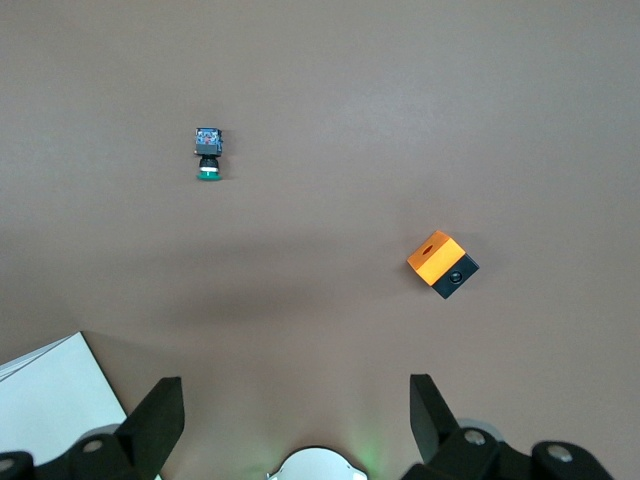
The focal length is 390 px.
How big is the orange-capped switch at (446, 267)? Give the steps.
Real size ≈ 8.9 cm
Edge pixels: (423, 244), (462, 283)
Size in pixels = √((462 − 423)² + (283 − 244)²) = 55 px
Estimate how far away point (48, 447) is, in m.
0.534
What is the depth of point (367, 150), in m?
0.619
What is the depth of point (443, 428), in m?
0.114
